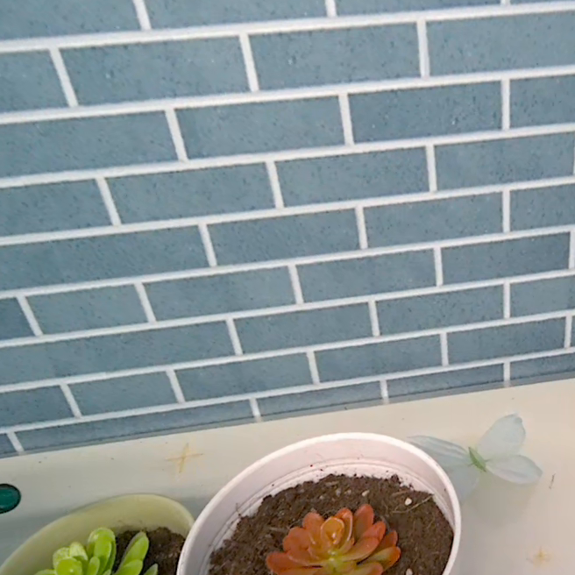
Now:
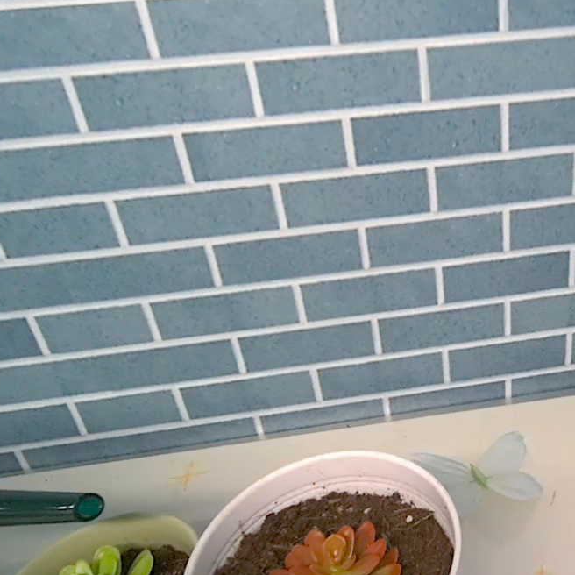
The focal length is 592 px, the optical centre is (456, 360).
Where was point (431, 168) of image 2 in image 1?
[430, 146]
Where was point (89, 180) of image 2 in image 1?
[79, 156]
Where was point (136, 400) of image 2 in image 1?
[130, 381]
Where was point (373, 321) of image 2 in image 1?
[371, 302]
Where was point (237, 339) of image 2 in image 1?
[232, 320]
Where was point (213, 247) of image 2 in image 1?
[207, 226]
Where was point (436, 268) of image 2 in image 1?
[435, 249]
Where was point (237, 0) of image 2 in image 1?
out of view
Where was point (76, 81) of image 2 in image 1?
[64, 53]
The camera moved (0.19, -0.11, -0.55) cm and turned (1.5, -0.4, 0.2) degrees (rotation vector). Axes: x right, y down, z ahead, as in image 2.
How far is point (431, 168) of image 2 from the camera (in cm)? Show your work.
Same point in image 1: (430, 146)
Lens distortion: small, but non-square pixels can throw off triangulation
Estimated depth: about 48.5 cm
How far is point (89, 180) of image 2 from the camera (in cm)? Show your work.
Same point in image 1: (79, 156)
Lens distortion: small, but non-square pixels can throw off triangulation
Estimated depth: about 44.3 cm
